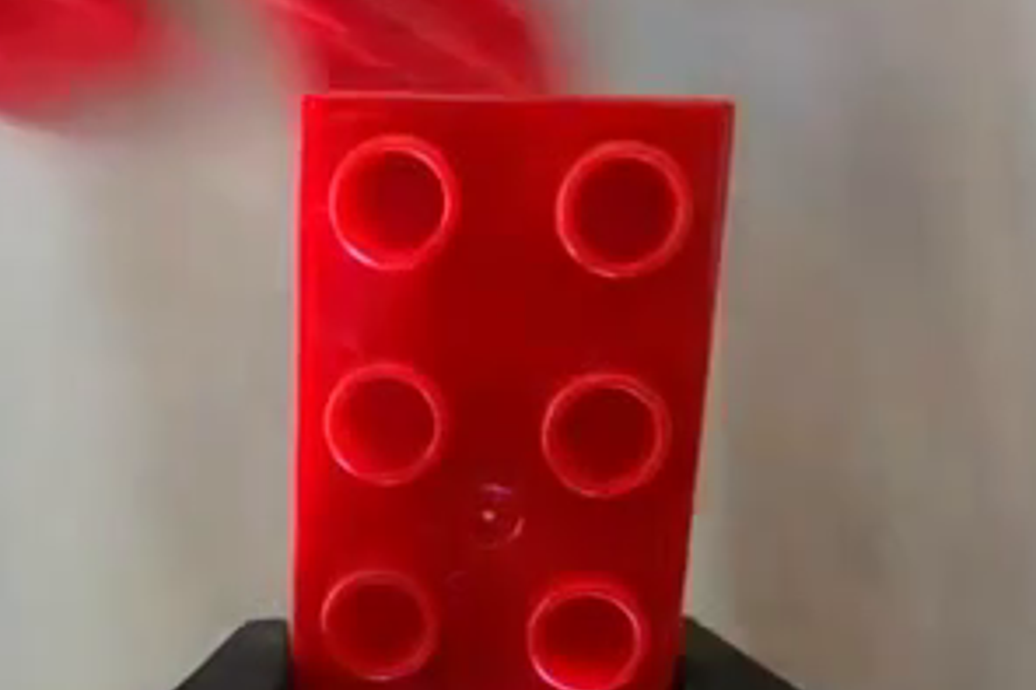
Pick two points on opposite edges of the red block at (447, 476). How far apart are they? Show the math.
Actual size ≈ 3.0 cm
Edge pixels: (298, 469), (690, 489)
Size in the image = √((690 − 298)² + (489 − 469)²) = 393 px
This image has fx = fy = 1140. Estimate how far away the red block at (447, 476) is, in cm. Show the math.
Distance from the camera = focal length × actual size / size in the image = 1140 × 3.0 / 393 = 8.7 cm
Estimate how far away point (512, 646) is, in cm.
8.9
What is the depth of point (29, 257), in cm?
18.3
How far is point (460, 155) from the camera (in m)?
0.082
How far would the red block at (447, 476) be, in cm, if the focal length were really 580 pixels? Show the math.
Distance from the camera = focal length × actual size / size in the image = 580 × 3.0 / 393 = 4.4 cm
